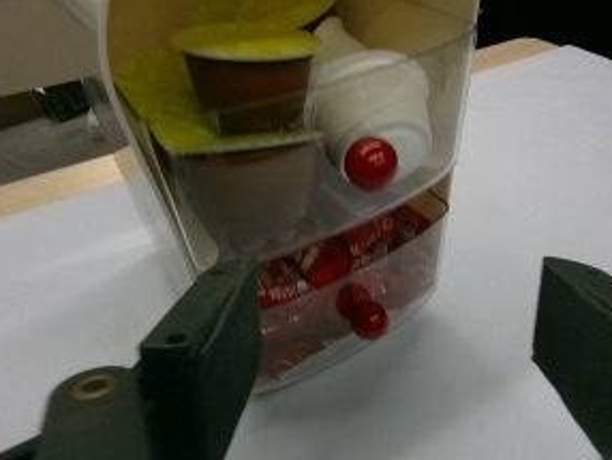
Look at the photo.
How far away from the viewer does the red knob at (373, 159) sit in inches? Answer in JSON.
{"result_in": 6}
